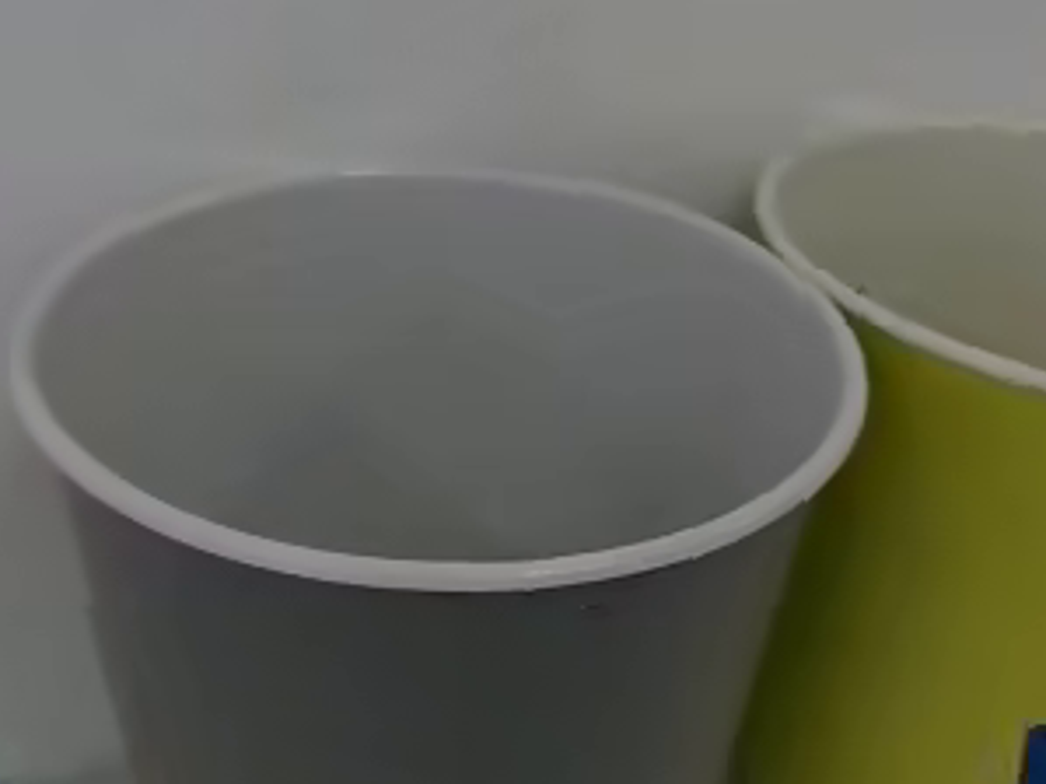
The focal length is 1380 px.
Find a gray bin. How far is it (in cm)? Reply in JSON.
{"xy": [428, 628], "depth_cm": 26.5}
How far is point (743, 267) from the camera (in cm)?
39.4
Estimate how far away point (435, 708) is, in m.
0.28
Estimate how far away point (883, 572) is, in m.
0.40
